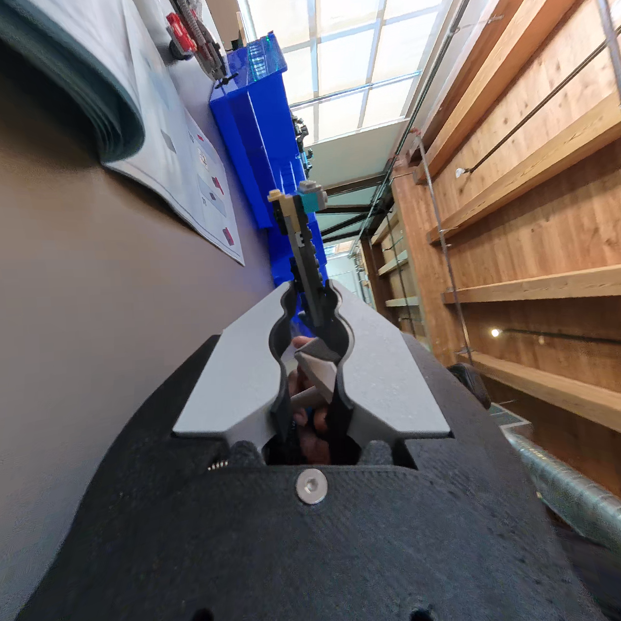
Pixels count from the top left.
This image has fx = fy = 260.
more remote of the surface at (103, 240) and the surface at (295, 16):
The surface at (295, 16)
the surface at (349, 21) camera depth:
101.6 inches
distance the surface at (35, 319) to the surface at (295, 16):
142.8 inches
3D dist the surface at (349, 21) to the surface at (230, 22):
46.2 inches
real distance the surface at (103, 240) to the surface at (377, 589):
5.5 inches
